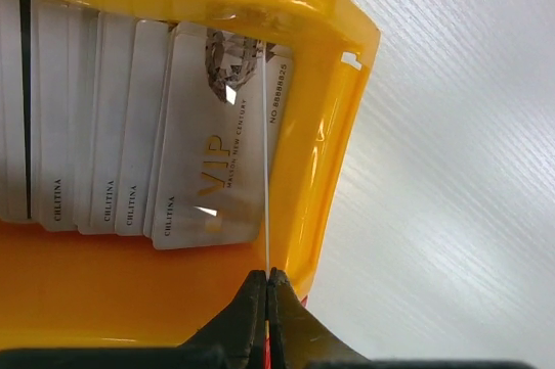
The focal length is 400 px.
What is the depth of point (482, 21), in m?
0.190
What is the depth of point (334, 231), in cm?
22.3
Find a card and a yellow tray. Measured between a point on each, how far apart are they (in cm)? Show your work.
Card: pixel (151, 42), depth: about 14.2 cm
Yellow tray: pixel (16, 285), depth: about 13.6 cm
Gap in the image plane: about 9.7 cm
Depth gap = 14.2 - 13.6 = 0.6 cm
Straight-line distance = sqrt(gap in the image plane^2 + depth gap^2) = sqrt(9.7^2 + 0.6^2) = 9.7 cm
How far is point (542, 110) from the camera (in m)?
0.218
